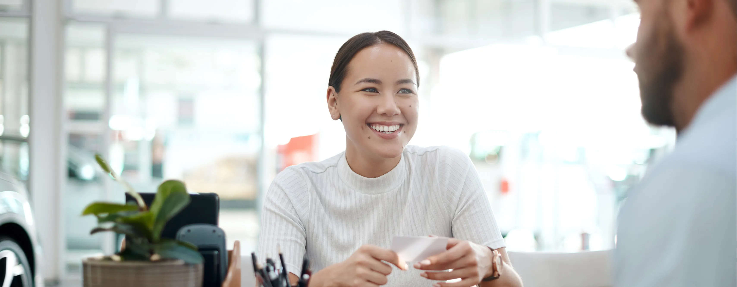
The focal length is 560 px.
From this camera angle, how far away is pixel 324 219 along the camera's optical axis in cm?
146

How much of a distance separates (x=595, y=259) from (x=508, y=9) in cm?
508

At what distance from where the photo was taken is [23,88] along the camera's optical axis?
4.70 meters

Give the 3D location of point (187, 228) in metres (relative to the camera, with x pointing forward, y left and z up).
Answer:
(0.97, 0.31, -0.15)

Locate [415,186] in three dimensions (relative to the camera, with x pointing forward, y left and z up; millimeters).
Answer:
(1525, -127, -116)

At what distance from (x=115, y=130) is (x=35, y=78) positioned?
0.76m

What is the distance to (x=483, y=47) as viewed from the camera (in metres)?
6.17

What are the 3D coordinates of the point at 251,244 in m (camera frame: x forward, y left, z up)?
(5.32, 1.11, -0.96)

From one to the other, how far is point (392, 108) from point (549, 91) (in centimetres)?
538

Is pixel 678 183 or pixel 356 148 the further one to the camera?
pixel 356 148

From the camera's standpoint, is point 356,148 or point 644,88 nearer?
point 644,88

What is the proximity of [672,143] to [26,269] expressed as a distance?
6767mm

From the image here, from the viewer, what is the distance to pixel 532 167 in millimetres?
6395

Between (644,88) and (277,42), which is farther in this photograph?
(277,42)

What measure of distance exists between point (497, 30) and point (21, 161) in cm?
484

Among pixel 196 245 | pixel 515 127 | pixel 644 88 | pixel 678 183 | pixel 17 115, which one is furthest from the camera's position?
pixel 515 127

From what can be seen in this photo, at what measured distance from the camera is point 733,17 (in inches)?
21.0

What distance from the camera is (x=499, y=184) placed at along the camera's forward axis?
20.8 feet

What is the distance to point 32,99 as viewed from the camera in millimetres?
4719

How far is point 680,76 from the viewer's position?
0.56 metres

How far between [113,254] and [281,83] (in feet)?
16.6

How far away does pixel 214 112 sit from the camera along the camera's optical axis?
5.10m

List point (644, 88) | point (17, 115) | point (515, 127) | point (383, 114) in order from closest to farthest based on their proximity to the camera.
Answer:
point (644, 88), point (383, 114), point (17, 115), point (515, 127)
